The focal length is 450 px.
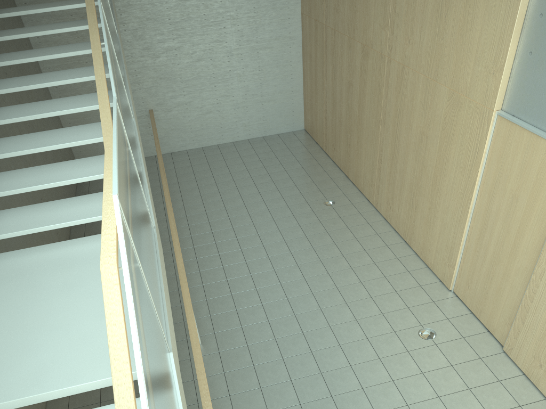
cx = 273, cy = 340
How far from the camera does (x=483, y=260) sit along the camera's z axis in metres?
4.72

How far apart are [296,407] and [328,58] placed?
20.2 ft

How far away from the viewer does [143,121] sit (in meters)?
8.75

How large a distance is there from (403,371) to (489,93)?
2.66 meters

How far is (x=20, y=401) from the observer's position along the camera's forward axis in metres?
2.65

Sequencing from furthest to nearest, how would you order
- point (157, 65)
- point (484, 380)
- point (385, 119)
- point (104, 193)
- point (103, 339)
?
point (157, 65), point (385, 119), point (484, 380), point (103, 339), point (104, 193)

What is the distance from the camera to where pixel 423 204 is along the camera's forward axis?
5588 millimetres

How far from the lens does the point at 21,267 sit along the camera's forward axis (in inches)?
144

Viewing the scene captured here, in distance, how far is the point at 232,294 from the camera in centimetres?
574

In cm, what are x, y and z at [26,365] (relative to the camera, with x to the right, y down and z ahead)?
(-154, 16, 283)

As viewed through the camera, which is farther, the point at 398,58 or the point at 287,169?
the point at 287,169

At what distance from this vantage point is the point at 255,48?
8.41 meters

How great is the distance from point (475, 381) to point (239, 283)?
120 inches

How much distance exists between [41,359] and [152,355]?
1288 millimetres

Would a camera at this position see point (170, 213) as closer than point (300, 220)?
Yes

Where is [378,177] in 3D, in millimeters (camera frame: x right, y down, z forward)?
(1547, -2396, 6657)

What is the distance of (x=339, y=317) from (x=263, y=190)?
3.50 metres

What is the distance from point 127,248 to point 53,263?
205 cm

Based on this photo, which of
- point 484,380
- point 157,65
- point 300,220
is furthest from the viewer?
point 157,65

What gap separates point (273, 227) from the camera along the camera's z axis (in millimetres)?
6840

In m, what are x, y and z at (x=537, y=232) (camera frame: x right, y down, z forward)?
(2.28, -0.93, 3.91)

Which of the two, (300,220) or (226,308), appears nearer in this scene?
(226,308)

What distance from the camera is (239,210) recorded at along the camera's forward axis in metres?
7.31
